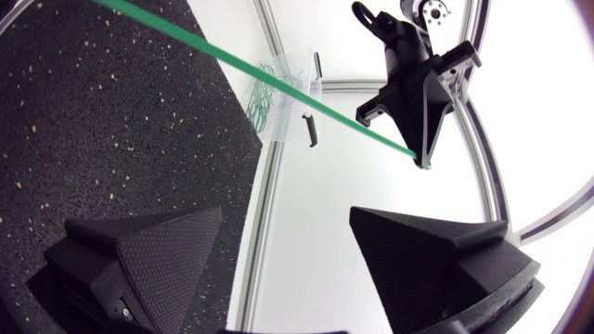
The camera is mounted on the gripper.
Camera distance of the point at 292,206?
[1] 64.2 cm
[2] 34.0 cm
1
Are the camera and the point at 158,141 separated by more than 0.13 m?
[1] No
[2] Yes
2
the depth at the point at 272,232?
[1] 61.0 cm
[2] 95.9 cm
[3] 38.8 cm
1
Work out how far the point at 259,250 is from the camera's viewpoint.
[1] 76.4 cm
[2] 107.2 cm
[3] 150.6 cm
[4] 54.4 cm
4
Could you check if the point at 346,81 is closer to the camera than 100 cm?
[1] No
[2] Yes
2
